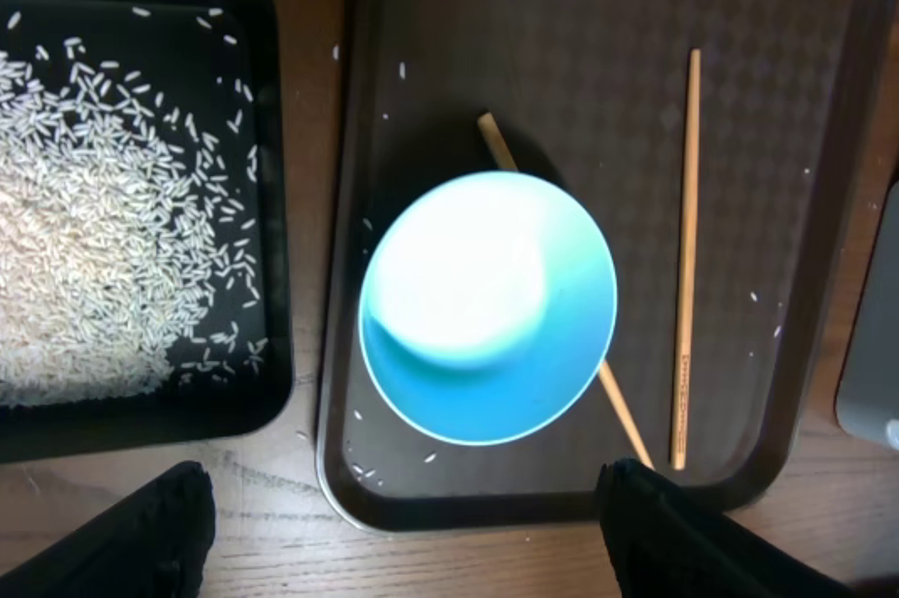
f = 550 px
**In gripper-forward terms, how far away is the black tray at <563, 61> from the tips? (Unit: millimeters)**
225 mm.

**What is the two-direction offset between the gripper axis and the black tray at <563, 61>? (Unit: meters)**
0.081 m right / 0.058 m up.

